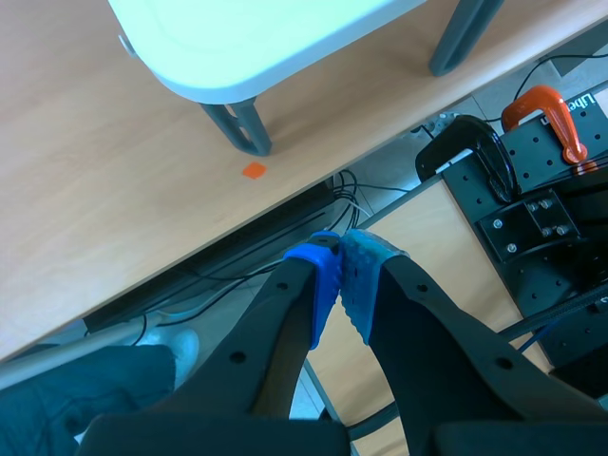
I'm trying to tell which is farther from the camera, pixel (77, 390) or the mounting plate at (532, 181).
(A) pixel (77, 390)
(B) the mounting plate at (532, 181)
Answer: A
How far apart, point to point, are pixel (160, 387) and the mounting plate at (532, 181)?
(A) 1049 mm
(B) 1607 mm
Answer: A
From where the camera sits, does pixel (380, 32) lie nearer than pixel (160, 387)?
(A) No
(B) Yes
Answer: B
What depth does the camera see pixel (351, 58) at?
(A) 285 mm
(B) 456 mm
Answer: B
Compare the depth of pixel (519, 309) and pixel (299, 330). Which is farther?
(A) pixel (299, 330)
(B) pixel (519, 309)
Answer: B
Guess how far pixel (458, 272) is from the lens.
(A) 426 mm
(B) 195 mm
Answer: A
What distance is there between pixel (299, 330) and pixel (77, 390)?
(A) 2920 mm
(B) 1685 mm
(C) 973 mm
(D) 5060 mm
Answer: C
